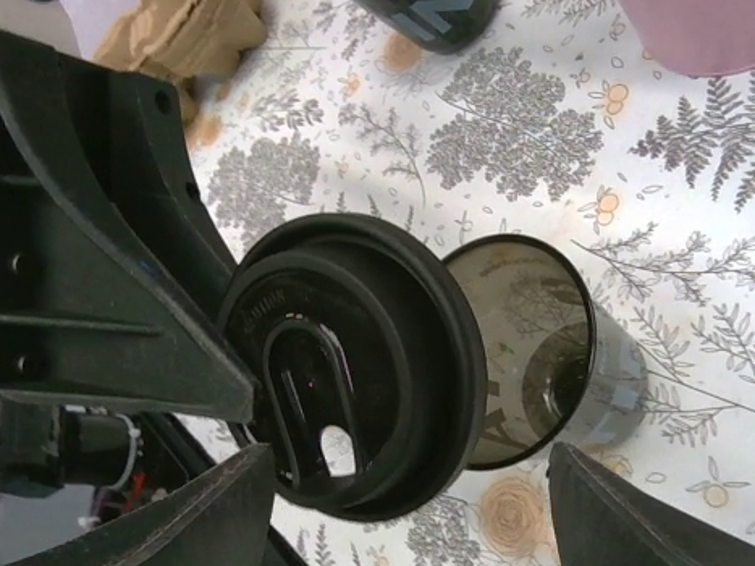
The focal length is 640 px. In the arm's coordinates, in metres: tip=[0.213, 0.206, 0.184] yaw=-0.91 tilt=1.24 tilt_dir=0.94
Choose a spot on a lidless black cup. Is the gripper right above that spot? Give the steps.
Lidless black cup: at (565, 366)
Going straight down, the gripper lands at: (454, 467)
Offset right in the picture ≈ -0.038 m (as if seen from straight overhead; perspective puts the point's pixel right of the landing spot)
Offset up in the picture ≈ 0.069 m
Picture right, in the arm's axes = (cos(yaw), sin(yaw)) = (cos(-0.91), sin(-0.91)) = (0.614, -0.790)
Picture up, in the arm's axes = (-sin(yaw), cos(yaw)) = (0.790, 0.614)
Move = offset right × picture right + offset up × picture up = -0.038 × (0.614, -0.790) + 0.069 × (0.790, 0.614) = (0.031, 0.072) m
Target = tip + move = (0.213, 0.206) + (0.031, 0.072) = (0.244, 0.278) m
Distance to move = √(0.031² + 0.072²) = 0.078 m
Lined up (within 0.02 m)? 0.078 ≥ 0.02, so no
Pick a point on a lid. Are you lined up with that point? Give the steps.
Lid: at (353, 325)
Going straight down, the gripper lands at: (454, 467)
Offset right in the picture ≈ -0.011 m
Offset up in the picture ≈ 0.033 m
Picture right, in the arm's axes = (cos(yaw), sin(yaw)) = (cos(-0.91), sin(-0.91)) = (0.614, -0.790)
Picture up, in the arm's axes = (-sin(yaw), cos(yaw)) = (0.790, 0.614)
Move = offset right × picture right + offset up × picture up = -0.011 × (0.614, -0.790) + 0.033 × (0.790, 0.614) = (0.019, 0.029) m
Target = tip + move = (0.213, 0.206) + (0.019, 0.029) = (0.232, 0.235) m
Distance to move = √(0.019² + 0.029²) = 0.035 m
Lined up (within 0.02 m)? 0.035 ≥ 0.02, so no
